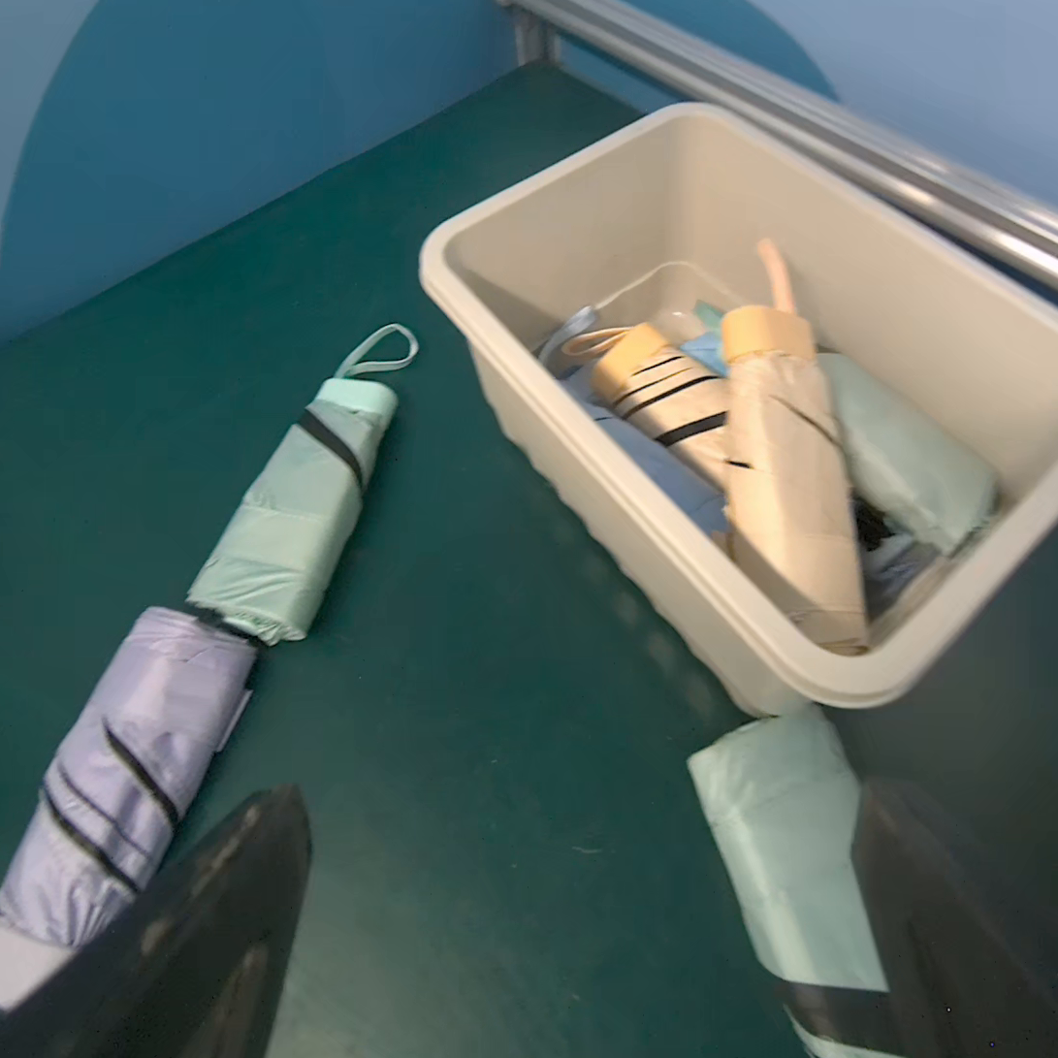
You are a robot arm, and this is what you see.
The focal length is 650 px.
Query: Judging from the image, how far is the lilac umbrella at pixel (124, 770) from the cream storage box at pixel (750, 632)? Measure in m.
Result: 0.299 m
Query: Determine whether the mint umbrella at pixel (295, 519) is wider than 0.03 m. Return a boolean.
Result: True
Query: Estimate the camera's range to the lilac umbrella at pixel (124, 770). Measure in m.
Result: 0.311 m
